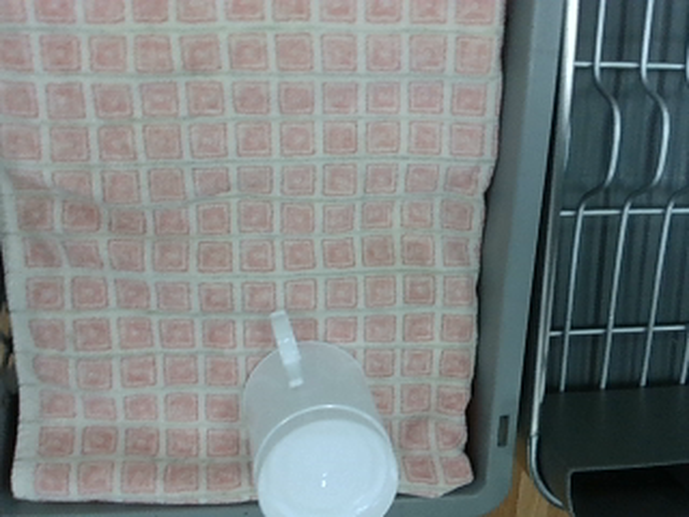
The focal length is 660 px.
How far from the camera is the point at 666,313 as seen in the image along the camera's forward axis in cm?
46.5

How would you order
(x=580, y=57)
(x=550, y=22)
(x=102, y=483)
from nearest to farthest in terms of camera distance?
(x=550, y=22)
(x=102, y=483)
(x=580, y=57)

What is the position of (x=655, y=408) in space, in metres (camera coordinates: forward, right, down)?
(0.434, 0.196, 0.099)

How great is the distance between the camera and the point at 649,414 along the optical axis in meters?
0.424

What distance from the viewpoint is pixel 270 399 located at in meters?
0.325

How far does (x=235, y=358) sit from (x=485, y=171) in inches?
6.70

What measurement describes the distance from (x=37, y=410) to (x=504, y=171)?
282 millimetres

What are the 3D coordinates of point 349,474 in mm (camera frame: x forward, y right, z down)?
(306, -3, 101)

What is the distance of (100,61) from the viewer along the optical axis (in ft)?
1.031

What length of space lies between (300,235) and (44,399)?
164 mm

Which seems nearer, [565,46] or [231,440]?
[565,46]

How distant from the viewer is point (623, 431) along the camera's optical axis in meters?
0.399

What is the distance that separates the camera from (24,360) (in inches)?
13.82

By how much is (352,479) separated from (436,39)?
21.6cm

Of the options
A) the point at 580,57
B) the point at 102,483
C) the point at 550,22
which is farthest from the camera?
the point at 580,57

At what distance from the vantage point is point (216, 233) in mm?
349

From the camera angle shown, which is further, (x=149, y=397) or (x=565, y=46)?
(x=149, y=397)

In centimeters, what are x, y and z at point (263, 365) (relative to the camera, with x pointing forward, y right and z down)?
(36.1, -5.0, 5.9)

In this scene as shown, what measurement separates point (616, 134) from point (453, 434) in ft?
0.715

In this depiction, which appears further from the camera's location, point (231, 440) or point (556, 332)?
point (556, 332)

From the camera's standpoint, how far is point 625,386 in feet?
1.554

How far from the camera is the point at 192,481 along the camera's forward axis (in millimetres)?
360

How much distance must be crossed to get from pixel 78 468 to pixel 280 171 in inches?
7.55
